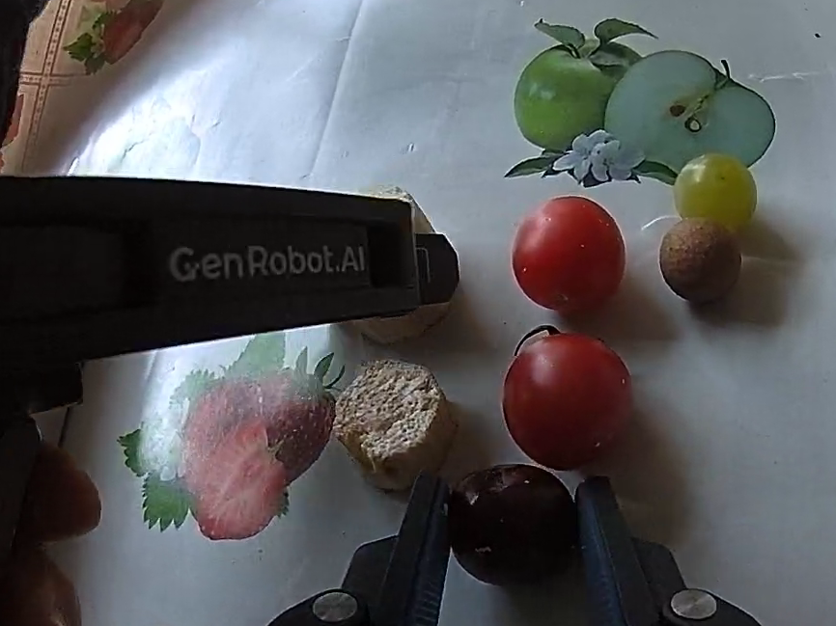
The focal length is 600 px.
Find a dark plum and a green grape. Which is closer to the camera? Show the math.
Dark plum: at (511, 514), depth ≈ 11.1 cm
Green grape: at (714, 188), depth ≈ 14.6 cm
Compare the depths: 11.1 < 14.6
Closer: dark plum
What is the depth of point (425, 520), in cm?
10.0
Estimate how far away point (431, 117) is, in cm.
21.2
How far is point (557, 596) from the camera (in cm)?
12.3
